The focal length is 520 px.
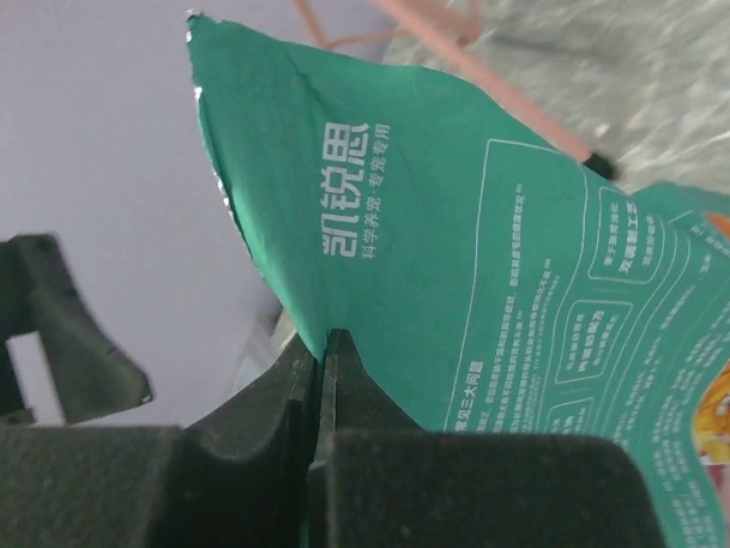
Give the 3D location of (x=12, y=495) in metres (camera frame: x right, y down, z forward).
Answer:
(-0.021, 0.013, 0.030)

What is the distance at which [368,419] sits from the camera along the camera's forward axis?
0.266 ft

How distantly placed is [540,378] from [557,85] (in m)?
0.39

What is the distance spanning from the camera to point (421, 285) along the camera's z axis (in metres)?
0.15

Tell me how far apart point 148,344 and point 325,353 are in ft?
2.25

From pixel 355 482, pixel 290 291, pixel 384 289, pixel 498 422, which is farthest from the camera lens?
pixel 498 422

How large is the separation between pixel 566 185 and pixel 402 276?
60mm

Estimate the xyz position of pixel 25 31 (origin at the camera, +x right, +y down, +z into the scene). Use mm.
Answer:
(-322, -229, 474)

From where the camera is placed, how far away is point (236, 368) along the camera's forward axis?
850mm

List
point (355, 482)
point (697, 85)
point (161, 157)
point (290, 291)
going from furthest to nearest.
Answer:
point (161, 157) > point (697, 85) > point (290, 291) > point (355, 482)

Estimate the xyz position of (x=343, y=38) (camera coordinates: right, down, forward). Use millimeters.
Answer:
(-28, -298, 654)

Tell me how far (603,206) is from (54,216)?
0.59 metres

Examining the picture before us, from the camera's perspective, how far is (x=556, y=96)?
47.9cm

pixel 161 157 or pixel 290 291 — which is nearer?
pixel 290 291

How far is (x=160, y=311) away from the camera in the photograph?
712 mm

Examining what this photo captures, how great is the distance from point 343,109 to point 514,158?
0.181 ft

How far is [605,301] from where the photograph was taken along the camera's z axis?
17.7 centimetres

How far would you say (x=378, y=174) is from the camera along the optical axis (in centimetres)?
14.3

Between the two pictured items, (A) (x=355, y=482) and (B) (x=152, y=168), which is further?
(B) (x=152, y=168)

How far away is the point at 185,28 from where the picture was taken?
1.807 ft

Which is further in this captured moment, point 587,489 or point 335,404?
point 335,404

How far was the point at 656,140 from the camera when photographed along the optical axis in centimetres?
41.1

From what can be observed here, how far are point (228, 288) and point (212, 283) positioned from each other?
27 mm
